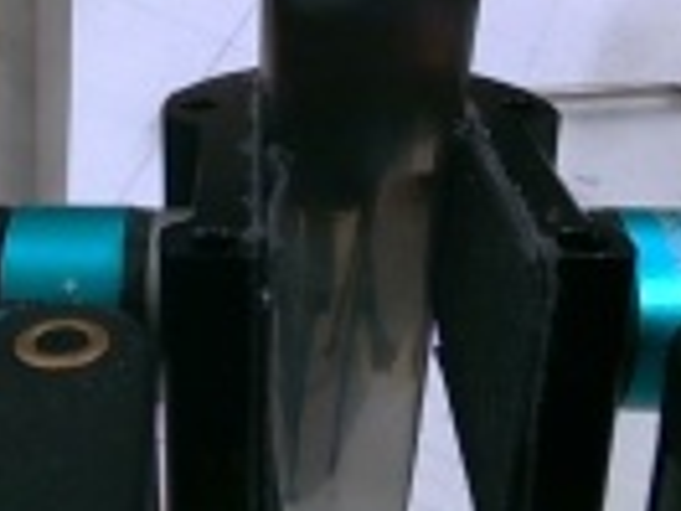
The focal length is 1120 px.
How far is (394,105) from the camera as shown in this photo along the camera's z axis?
89mm

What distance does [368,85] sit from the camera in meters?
0.087

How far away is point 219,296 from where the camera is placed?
0.076 metres

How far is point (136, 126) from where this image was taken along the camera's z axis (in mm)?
446

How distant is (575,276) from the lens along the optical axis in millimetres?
76

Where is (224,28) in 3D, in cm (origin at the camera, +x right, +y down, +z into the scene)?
(-5.2, -10.1, 48.7)

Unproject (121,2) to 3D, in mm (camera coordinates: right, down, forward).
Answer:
(-97, -112, 482)

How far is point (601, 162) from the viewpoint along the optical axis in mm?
490

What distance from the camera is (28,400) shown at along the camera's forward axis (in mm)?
64

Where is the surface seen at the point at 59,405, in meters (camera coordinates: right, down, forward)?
(-0.016, 0.008, 0.064)

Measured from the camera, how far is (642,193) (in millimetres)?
484

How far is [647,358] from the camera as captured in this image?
0.080 m
